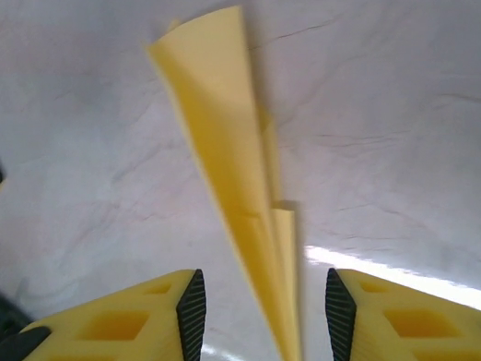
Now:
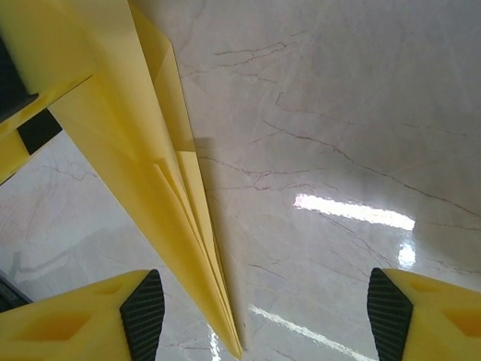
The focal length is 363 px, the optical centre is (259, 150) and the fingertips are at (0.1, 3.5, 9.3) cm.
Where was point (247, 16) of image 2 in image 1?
[353, 111]
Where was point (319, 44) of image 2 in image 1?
[415, 143]
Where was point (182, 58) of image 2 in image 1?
[283, 132]
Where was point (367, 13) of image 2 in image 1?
[459, 128]
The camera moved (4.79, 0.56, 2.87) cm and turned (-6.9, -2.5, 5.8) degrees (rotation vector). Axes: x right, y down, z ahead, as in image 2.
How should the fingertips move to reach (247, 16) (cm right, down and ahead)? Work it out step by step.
Same point in image 1: (353, 111)
Lens distortion: small
Without the rotation = (353, 111) rotated by (6.9, 2.5, -5.8) degrees = (366, 55)
Shift in x = 366 - 247 = 119 px
Pixels from centre = 366 - 259 = 107 px
Depth = (focal length * move right - pixels from centre * move ahead) / shift = (363 * 4.79 - 107 * 2.87) / 119 = (1738.77 - 307.09) / 119 = 1431.68 / 119 = 12.0 cm
Right of the camera = (x - centre x) * depth / focal length = (247 - 259) * 12.0 / 363 = -0.4 cm
Down from the camera = (y - centre y) * depth / focal length = (16 - 150) * 12.0 / 363 = -4.4 cm
Offset = (right, down, depth) - fingertips = (-0.4, -4.4, 12.0) - (0.1, 3.5, 9.3) = (-0.5, -7.9, 2.7) cm
Would the fingertips close on that exact spot? no
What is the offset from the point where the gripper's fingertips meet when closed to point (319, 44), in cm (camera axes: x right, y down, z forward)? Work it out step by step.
Same point in image 1: (415, 143)
Lens distortion: small
Without the rotation = (415, 143) rotated by (6.9, 2.5, -5.8) degrees = (432, 81)
Shift in x = 432 - 319 = 113 px
Pixels from centre = 432 - 259 = 173 px
Depth = (focal length * move right - pixels from centre * move ahead) / shift = (363 * 4.79 - 173 * 2.87) / 113 = (1738.77 - 496.51) / 113 = 1242.26 / 113 = 11.0 cm
Right of the camera = (x - centre x) * depth / focal length = (319 - 259) * 11.0 / 363 = 1.8 cm
Down from the camera = (y - centre y) * depth / focal length = (44 - 150) * 11.0 / 363 = -3.2 cm
Offset = (right, down, depth) - fingertips = (1.8, -3.2, 11.0) - (0.1, 3.5, 9.3) = (1.7, -6.7, 1.7) cm
Would the fingertips close on that exact spot? no
